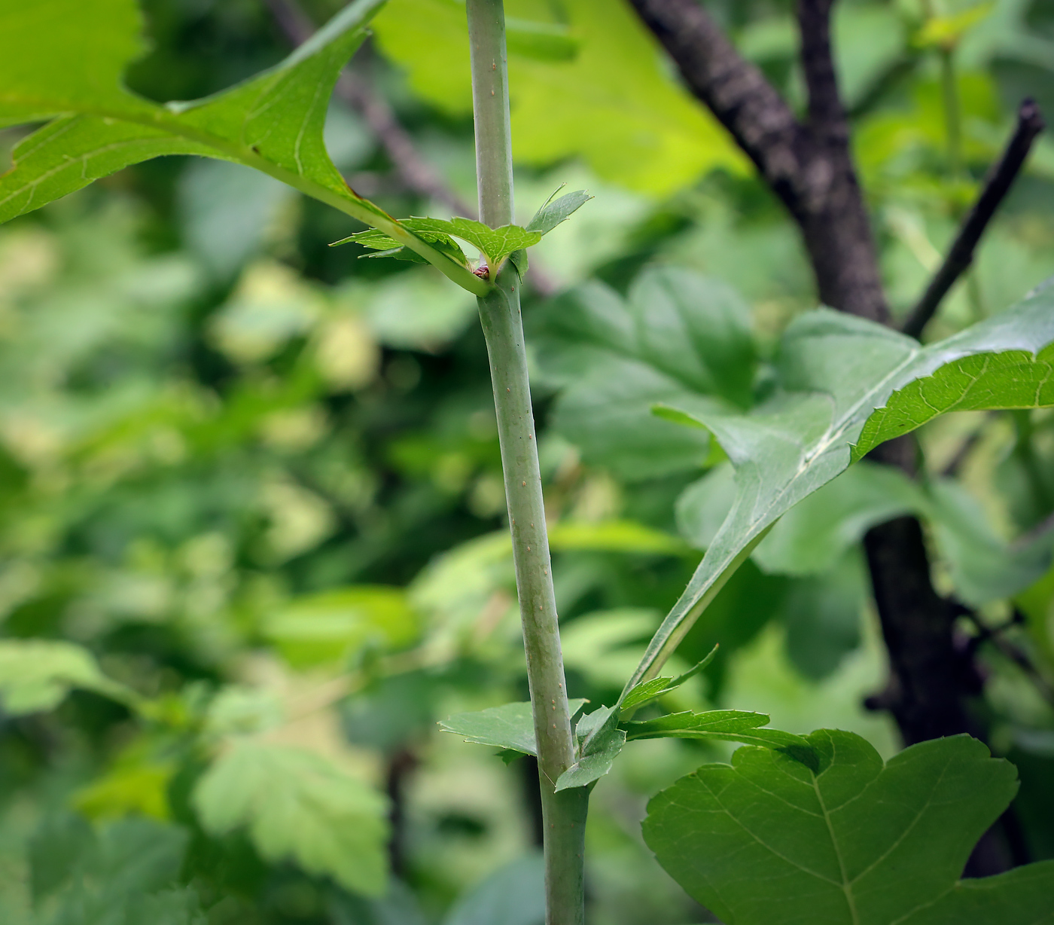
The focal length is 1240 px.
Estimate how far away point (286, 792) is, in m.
0.275
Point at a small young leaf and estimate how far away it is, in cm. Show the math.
Pixel: (298, 811)
Opposite edges: (210, 769), (385, 853)
Span in the image = √((385 − 210)² + (853 − 769)²) = 194 px
Actual span ≈ 4.3 cm
Distance from the camera = focal length × actual span / span in the image = 1240 × 4.3 / 194 = 27.5 cm
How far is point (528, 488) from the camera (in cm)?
16.1
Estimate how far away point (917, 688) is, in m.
0.222
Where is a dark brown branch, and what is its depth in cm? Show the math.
Pixel: (856, 291)
Opposite edges: (692, 0), (995, 867)
Span in the image = √((995 − 692)² + (867 − 0)²) = 918 px
Actual span ≈ 17.4 cm
Distance from the camera = focal length × actual span / span in the image = 1240 × 17.4 / 918 = 23.5 cm
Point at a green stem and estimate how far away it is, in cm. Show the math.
Pixel: (951, 112)
Opposite edges: (946, 49), (957, 178)
Span in the image = √((957 − 946)² + (178 − 49)²) = 129 px
Actual span ≈ 2.8 cm
Distance from the camera = focal length × actual span / span in the image = 1240 × 2.8 / 129 = 26.9 cm
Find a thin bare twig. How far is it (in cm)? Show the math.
Pixel: (979, 218)
Opposite edges: (912, 335), (1038, 108)
Span in the image = √((1038 − 912)² + (335 − 108)²) = 260 px
Actual span ≈ 4.2 cm
Distance from the camera = focal length × actual span / span in the image = 1240 × 4.2 / 260 = 20.0 cm
